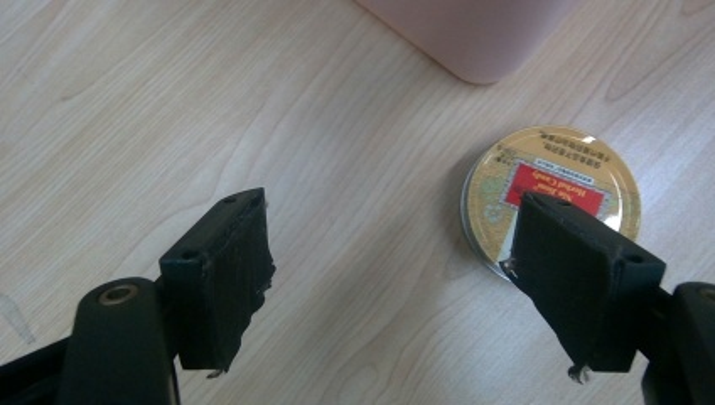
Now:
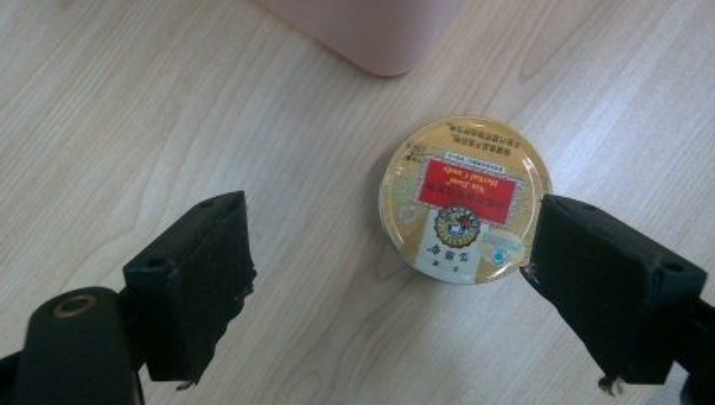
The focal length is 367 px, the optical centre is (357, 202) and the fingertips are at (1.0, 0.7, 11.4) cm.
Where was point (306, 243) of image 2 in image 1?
[378, 234]
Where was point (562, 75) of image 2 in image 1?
[648, 101]
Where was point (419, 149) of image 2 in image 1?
[509, 152]
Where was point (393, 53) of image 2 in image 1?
[485, 63]
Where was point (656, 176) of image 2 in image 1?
out of view
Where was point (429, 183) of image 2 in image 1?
[516, 185]
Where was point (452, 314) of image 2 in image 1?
[519, 321]
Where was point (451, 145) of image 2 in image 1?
[541, 152]
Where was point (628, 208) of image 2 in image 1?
[709, 237]
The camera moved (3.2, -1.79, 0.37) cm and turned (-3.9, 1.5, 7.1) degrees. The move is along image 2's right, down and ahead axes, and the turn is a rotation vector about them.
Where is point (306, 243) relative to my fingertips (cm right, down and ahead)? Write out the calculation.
Match in image 1: (378, 234)
Lens distortion: small
Corrected for the turn = (378, 234) rotated by (3.9, -1.5, -7.1) degrees = (371, 207)
Shift in x = 371 − 306 = 65 px
Pixels from centre = 371 − 357 = 14 px
Depth = (focal length × move right − pixels from centre × move ahead) / shift = (367 × 3.2 − 14 × 0.37) / 65 = (1174.4 − 5.18) / 65 = 1169.22 / 65 = 18.0 cm
Right of the camera = (x − centre x) × depth / focal length = (306 − 357) × 18.0 / 367 = -2.5 cm
Down from the camera = (y − centre y) × depth / focal length = (243 − 202) × 18.0 / 367 = 2.0 cm
Offset = (right, down, depth) − fingertips = (-2.5, 2.0, 18.0) − (1.0, 0.7, 11.4) = (-3.5, 1.3, 6.6) cm
Would the fingertips close on that exact spot? no
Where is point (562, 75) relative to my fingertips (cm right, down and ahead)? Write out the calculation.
Match in image 1: (648, 101)
Lens distortion: small
Corrected for the turn = (648, 101) rotated by (3.9, -1.5, -7.1) degrees = (623, 41)
Shift in x = 623 − 562 = 61 px
Pixels from centre = 623 − 357 = 266 px
Depth = (focal length × move right − pixels from centre × move ahead) / shift = (367 × 3.2 − 266 × 0.37) / 61 = (1174.4 − 98.42) / 61 = 1075.98 / 61 = 17.6 cm
Right of the camera ≈ 10.0 cm
Down from the camera ≈ -6.2 cm
Offset = (right, down, depth) − fingertips = (10.0, -6.2, 17.6) − (1.0, 0.7, 11.4) = (9.0, -6.9, 6.2) cm
Would the fingertips close on that exact spot? no
